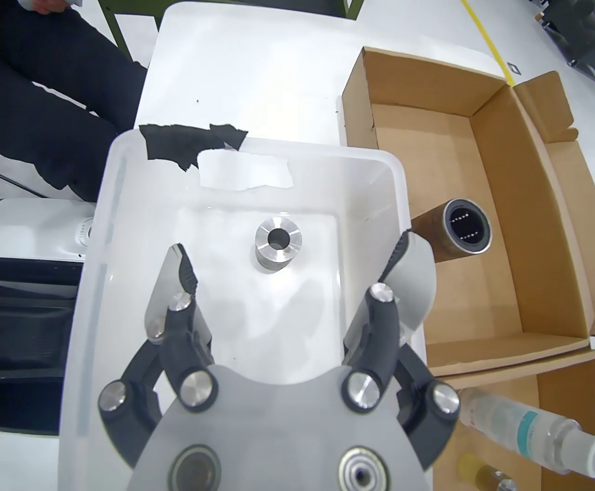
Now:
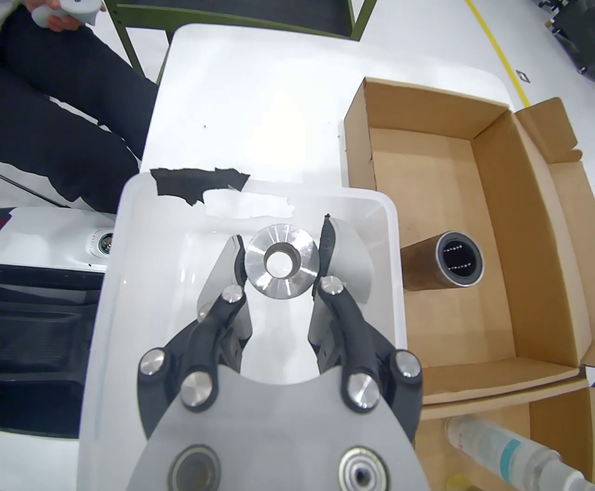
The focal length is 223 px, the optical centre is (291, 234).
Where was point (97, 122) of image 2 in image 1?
[86, 107]
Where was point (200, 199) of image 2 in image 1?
[194, 162]
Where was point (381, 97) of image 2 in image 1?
[380, 68]
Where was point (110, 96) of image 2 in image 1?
[98, 80]
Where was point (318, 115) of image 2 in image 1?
[314, 90]
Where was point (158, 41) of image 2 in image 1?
[147, 32]
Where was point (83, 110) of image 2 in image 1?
[71, 96]
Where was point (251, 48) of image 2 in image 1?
[244, 24]
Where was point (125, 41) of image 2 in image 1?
[113, 25]
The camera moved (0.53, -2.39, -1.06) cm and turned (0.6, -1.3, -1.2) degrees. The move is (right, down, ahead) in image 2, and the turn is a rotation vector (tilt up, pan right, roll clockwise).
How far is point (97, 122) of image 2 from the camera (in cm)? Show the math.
Match in image 1: (86, 107)
Lens distortion: too large to triangulate
Depth ≈ 43.5 cm
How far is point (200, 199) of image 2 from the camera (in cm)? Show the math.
Match in image 1: (194, 162)
Lens distortion: small
Without the rotation = (194, 162) rotated by (-0.6, 1.3, 1.2) degrees = (202, 163)
Disparity in y = 163 - 199 = -36 px
Pixels from centre = 163 - 234 = -71 px
Depth = (focal length · move down - pixels from centre · move ahead) / disparity = (223 · (-2.39) - (-71) · (-1.06)) / (-36) = (-532.97 - 75.26) / (-36) = -608.23 / (-36) = 16.9 cm
